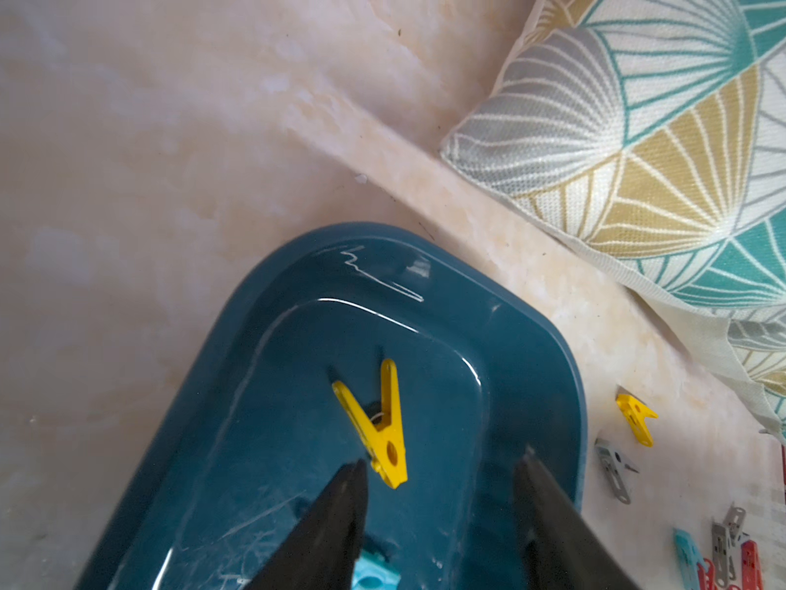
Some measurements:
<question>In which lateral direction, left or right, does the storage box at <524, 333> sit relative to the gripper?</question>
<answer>Right</answer>
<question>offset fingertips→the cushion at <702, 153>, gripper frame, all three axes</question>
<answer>Right by 4.4 in, then up by 2.9 in, then forward by 3.5 in</answer>
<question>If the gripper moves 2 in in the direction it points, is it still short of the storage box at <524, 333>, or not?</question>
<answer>Yes</answer>
